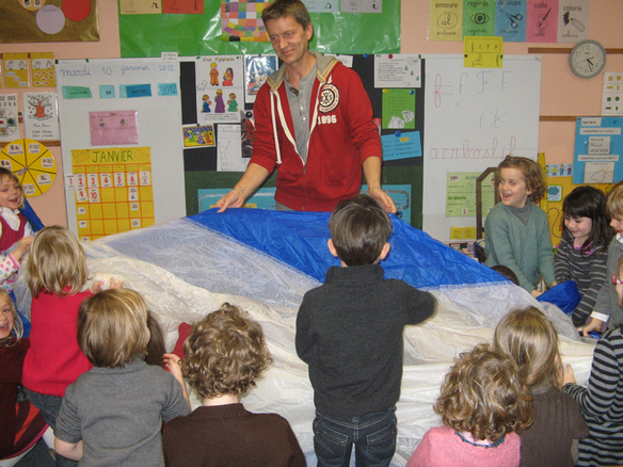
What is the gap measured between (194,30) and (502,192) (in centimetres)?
216

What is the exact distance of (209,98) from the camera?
310cm

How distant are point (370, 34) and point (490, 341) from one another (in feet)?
7.46

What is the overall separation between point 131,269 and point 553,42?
3034 mm

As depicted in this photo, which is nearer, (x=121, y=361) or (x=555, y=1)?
(x=121, y=361)

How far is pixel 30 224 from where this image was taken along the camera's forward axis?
2121 mm

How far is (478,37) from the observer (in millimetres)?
3075

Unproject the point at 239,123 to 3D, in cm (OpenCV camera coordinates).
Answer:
(-48, -73, 312)

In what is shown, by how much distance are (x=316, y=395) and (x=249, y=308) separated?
0.48 m

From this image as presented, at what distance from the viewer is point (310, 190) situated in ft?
7.06

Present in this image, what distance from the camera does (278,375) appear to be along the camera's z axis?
4.56 feet

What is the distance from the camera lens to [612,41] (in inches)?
124

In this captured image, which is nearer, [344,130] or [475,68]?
[344,130]

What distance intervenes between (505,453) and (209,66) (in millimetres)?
2781

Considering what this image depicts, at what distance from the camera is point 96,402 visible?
3.36 feet

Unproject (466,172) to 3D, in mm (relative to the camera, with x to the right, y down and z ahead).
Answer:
(1061, -420, 3194)

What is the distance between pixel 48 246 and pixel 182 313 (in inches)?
18.5

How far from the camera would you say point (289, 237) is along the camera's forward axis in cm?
178

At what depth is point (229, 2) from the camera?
299 centimetres

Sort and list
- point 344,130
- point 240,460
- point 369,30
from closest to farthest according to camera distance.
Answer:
point 240,460 < point 344,130 < point 369,30

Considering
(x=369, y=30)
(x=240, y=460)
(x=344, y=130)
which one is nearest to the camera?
(x=240, y=460)

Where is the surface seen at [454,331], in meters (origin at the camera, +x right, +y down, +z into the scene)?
(0.47, 0.32, 1.55)
